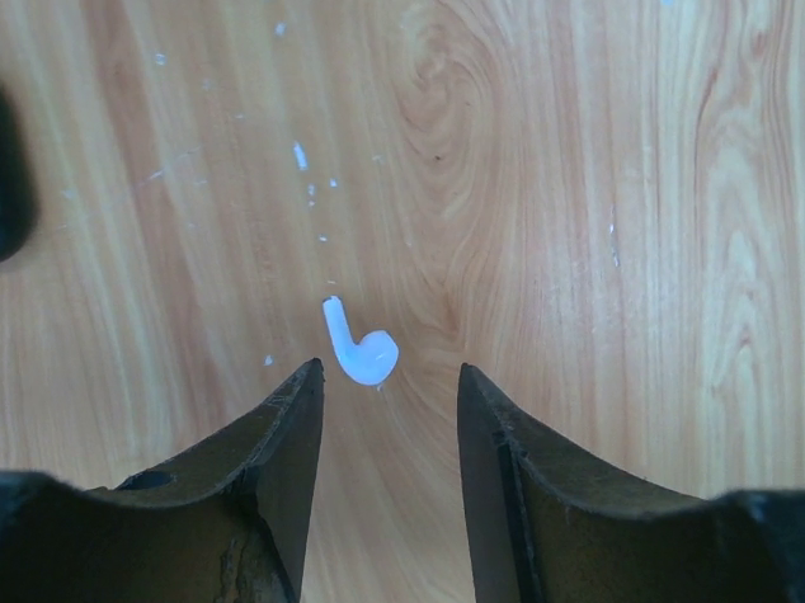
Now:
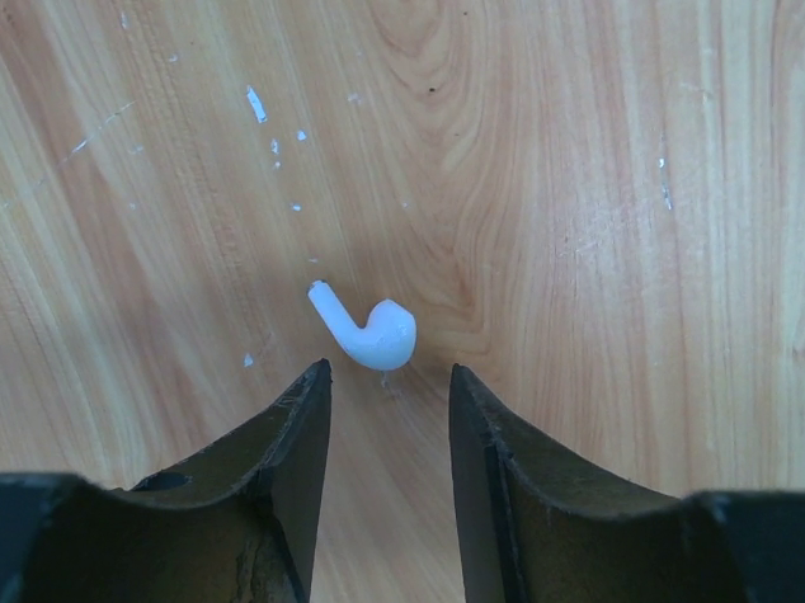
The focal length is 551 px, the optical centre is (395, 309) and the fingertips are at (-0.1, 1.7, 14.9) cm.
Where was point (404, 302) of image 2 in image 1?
[401, 323]
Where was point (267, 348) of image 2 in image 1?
[286, 351]
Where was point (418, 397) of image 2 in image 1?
[406, 403]
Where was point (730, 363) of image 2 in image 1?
[661, 393]
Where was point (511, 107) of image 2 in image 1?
[497, 176]
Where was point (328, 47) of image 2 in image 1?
[361, 118]
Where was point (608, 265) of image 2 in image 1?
[567, 305]
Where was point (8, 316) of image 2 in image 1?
[72, 306]
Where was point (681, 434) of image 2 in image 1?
[621, 451]
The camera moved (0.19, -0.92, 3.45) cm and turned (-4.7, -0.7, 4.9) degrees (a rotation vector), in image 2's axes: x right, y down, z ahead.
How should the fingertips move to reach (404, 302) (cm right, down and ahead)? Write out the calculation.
In image 1: (401, 323)
Lens distortion: small
Corrected for the turn = (401, 323) rotated by (4.7, 0.7, -4.9) degrees = (407, 277)
Parallax in y = 277 − 302 = -25 px
Pixels from centre = 277 − 309 = -32 px
Depth = (focal length × move down − pixels from centre × move ahead) ÷ parallax = (551 × (-0.92) − (-32) × 3.45) ÷ (-25) = (-506.92 − (-110.4)) ÷ (-25) = -396.52 ÷ (-25) = 15.9 cm
Right of the camera = (x − centre x) × depth ÷ focal length = (404 − 395) × 15.9 ÷ 551 = 0.3 cm
Down from the camera = (y − centre y) × depth ÷ focal length = (302 − 309) × 15.9 ÷ 551 = -0.2 cm
From the fingertips = (right, down, depth) − fingertips = (0.3, -0.2, 15.9) − (-0.1, 1.7, 14.9) = (0.4, -1.9, 1.0) cm
Is that point where the fingertips would close? no
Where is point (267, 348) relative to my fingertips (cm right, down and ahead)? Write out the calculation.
In image 1: (286, 351)
Lens distortion: small
Corrected for the turn = (286, 351) rotated by (4.7, 0.7, -4.9) degrees = (295, 315)
Parallax in y = 315 − 348 = -33 px
Pixels from centre = 315 − 309 = 6 px
Depth = (focal length × move down − pixels from centre × move ahead) ÷ parallax = (551 × (-0.92) − 6 × 3.45) ÷ (-33) = (-506.92 − 20.7) ÷ (-33) = -527.62 ÷ (-33) = 16.0 cm
Right of the camera = (x − centre x) × depth ÷ focal length = (267 − 395) × 16.0 ÷ 551 = -3.7 cm
Down from the camera = (y − centre y) × depth ÷ focal length = (348 − 309) × 16.0 ÷ 551 = 1.1 cm
From the fingertips = (right, down, depth) − fingertips = (-3.7, 1.1, 16.0) − (-0.1, 1.7, 14.9) = (-3.6, -0.6, 1.1) cm
Is that point where the fingertips would close? maybe
